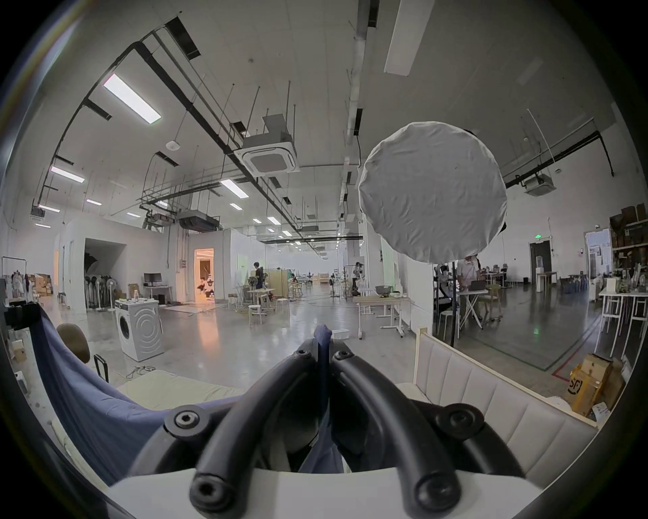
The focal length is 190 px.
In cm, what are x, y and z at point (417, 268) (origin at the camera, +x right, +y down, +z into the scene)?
(156.7, 14.0, 296.3)

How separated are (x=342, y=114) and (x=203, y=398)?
18.698ft

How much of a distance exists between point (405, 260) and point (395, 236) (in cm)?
282.4

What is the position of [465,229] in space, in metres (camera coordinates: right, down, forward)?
(0.751, -0.159, 0.836)

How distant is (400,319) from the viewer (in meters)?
3.69

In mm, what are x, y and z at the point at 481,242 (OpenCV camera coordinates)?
(856, -94, 816)

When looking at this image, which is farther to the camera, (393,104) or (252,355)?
(393,104)

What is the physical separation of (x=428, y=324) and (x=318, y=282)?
200.64 inches

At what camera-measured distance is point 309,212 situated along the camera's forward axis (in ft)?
26.74

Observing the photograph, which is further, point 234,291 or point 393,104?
point 234,291

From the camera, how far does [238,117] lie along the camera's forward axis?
3.71 m

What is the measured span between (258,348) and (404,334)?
262.3 cm

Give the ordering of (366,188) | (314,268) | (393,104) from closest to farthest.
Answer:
(366,188) < (393,104) < (314,268)

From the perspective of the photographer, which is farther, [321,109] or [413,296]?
[321,109]

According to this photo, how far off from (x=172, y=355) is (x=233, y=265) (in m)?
4.85

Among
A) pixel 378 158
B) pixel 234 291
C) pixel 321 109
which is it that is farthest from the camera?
pixel 234 291

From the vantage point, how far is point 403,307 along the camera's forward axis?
372.3 cm

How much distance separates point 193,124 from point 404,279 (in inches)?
257.60

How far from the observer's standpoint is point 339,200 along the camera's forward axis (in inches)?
316.79

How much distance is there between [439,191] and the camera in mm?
801

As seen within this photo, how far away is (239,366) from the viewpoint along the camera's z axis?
2.21 m

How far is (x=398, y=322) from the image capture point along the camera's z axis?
3.86 m

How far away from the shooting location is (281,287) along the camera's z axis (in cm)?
673.0
